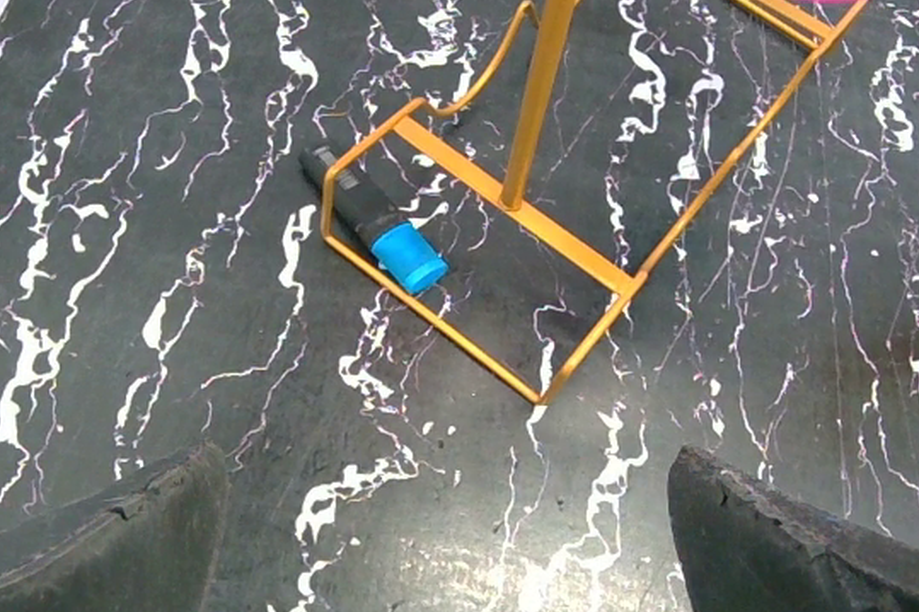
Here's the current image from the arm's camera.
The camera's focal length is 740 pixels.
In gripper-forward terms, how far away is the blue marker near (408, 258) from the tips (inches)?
About 8.1 inches.
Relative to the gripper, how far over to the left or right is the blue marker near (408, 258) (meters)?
Left by 0.023 meters.
